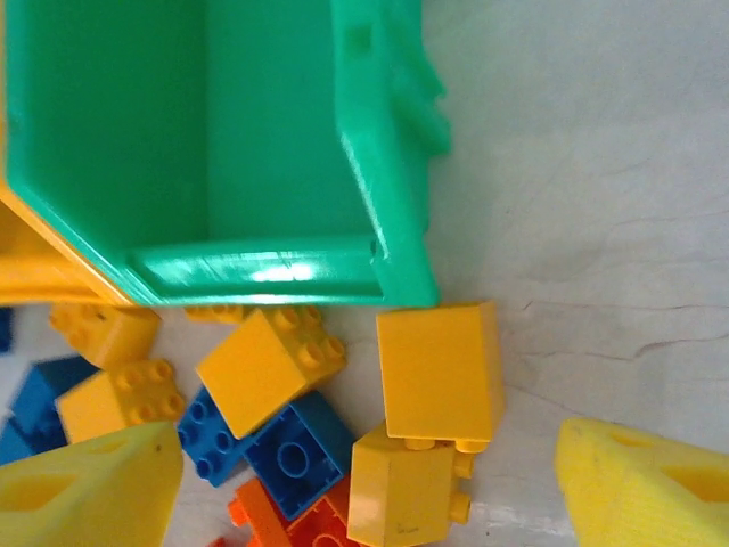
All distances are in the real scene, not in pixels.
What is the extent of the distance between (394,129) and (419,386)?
75 millimetres

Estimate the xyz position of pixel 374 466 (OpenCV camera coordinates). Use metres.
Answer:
(0.005, 0.060, 0.139)

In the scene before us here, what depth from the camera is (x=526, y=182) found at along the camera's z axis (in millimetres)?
149

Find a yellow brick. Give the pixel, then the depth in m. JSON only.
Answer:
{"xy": [441, 370], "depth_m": 0.130}

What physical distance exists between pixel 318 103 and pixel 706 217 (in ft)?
0.45

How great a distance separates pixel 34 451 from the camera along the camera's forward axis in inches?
8.38

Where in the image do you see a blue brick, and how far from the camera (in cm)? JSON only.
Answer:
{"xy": [299, 455], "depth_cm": 16.7}

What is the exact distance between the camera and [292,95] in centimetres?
18.4

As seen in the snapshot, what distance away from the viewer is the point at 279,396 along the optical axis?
15.4 cm

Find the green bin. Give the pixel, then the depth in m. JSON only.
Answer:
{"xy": [171, 113], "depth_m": 0.181}

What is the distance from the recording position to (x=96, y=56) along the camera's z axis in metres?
0.15

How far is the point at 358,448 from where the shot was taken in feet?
0.46

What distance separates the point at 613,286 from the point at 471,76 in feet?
0.28

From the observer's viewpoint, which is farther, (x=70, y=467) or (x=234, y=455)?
(x=234, y=455)

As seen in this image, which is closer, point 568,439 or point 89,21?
point 568,439

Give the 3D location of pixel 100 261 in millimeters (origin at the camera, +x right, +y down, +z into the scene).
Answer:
(-90, -5, 155)

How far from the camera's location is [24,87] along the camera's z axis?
13.2 centimetres

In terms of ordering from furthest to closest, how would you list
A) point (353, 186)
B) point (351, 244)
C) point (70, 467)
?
1. point (353, 186)
2. point (351, 244)
3. point (70, 467)

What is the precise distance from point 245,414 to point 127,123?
114 millimetres

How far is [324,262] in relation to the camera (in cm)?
13.6
